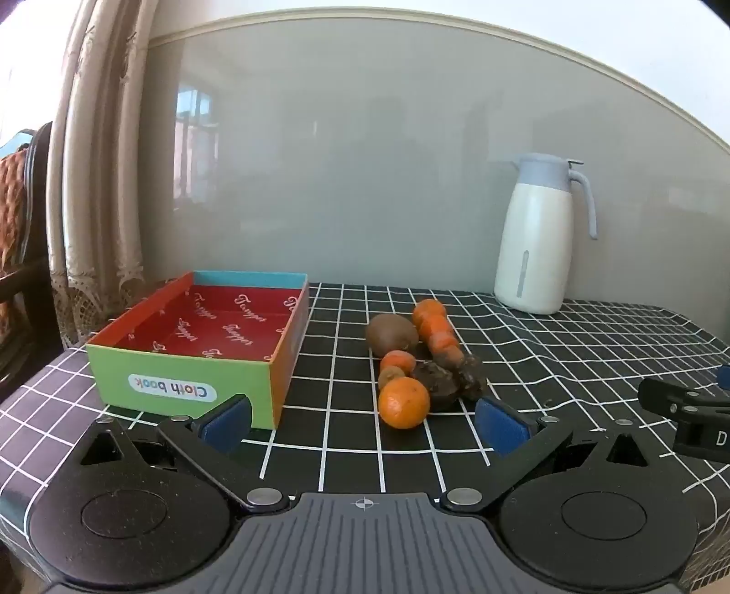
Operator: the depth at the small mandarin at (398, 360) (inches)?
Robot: 12.1 in
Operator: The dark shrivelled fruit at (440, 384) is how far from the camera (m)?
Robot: 0.279 m
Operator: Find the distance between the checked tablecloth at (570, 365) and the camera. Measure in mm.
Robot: 362 mm
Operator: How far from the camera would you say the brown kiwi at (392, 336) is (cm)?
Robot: 34.2 cm
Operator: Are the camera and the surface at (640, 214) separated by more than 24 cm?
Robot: yep
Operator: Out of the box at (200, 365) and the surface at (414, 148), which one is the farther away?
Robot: the surface at (414, 148)
